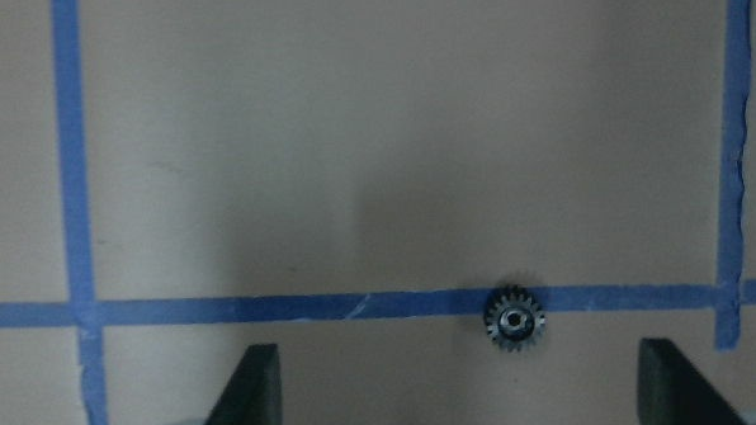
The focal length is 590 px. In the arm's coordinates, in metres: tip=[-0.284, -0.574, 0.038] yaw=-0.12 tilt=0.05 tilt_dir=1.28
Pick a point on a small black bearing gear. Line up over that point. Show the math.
Small black bearing gear: at (514, 319)
Going straight down, the gripper lands at: (442, 286)
Error right in the picture ≈ 0.027 m
Error up in the picture ≈ -0.012 m
Picture right, in the arm's axes = (cos(yaw), sin(yaw)) = (cos(-0.12), sin(-0.12)) = (0.993, -0.120)
Picture up, in the arm's axes = (-sin(yaw), cos(yaw)) = (0.120, 0.993)
Move = error right × picture right + error up × picture up = 0.027 × (0.993, -0.120) + (-0.012) × (0.120, 0.993) = (0.025, -0.015) m
Goal = tip + move = (-0.284, -0.574) + (0.025, -0.015) = (-0.259, -0.589) m
Distance to move = √(0.025² + (-0.015)²) = 0.029 m
Lined up already (within 0.02 m)? 0.029 ≥ 0.02, so no
